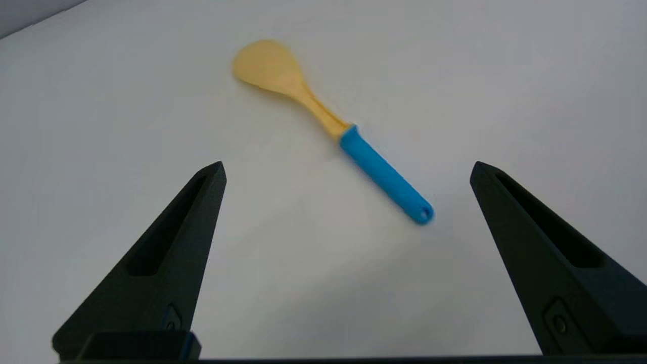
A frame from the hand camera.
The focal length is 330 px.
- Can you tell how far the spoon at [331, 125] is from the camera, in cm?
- Measured from the camera, the spoon at [331, 125] is 22.1 cm away.
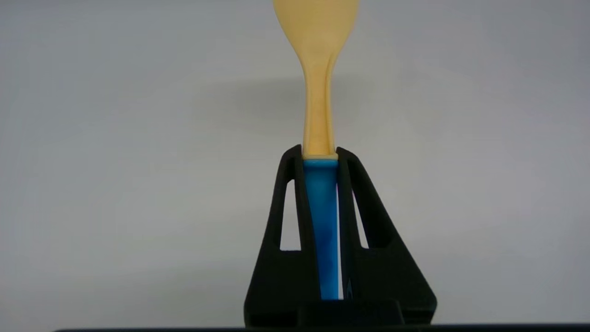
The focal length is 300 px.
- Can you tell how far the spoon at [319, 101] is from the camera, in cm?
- Measured from the camera, the spoon at [319, 101] is 12.4 cm away.
